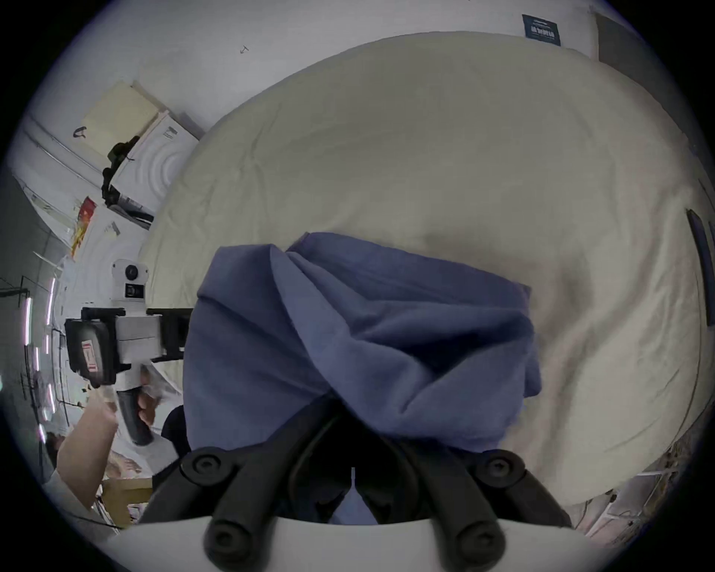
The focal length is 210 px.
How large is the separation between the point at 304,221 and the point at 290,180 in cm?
6.9

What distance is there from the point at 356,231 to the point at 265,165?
19.8 cm

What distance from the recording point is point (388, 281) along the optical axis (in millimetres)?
129

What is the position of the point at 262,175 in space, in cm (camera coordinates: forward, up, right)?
(23.2, 14.4, -12.3)

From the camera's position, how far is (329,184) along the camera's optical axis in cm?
17.7

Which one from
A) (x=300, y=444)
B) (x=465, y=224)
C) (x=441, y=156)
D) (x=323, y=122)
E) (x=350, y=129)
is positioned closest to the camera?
(x=300, y=444)

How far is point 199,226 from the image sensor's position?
0.907 ft

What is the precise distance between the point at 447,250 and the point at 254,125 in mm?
503

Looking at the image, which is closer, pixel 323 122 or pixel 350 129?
pixel 350 129

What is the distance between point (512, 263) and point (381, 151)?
0.143 meters

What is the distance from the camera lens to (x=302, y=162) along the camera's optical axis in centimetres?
20.6

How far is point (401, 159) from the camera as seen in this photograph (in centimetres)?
15.5

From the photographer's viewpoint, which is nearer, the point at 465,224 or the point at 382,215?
the point at 465,224

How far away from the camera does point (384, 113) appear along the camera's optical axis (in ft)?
0.605

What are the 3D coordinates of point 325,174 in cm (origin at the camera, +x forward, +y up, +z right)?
(18.4, 10.8, -3.1)

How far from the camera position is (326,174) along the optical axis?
0.602 ft

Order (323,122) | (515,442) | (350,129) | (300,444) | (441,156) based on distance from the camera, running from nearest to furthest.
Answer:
(300,444) < (515,442) < (441,156) < (350,129) < (323,122)

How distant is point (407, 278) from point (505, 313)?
6.0 centimetres

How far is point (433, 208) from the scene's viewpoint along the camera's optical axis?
0.133 meters

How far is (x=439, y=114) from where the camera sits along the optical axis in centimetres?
15.6

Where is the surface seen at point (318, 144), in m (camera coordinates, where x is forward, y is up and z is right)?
(0.207, 0.164, -0.046)

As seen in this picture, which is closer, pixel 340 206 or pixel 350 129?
pixel 340 206

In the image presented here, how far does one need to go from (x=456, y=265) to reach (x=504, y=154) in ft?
0.363
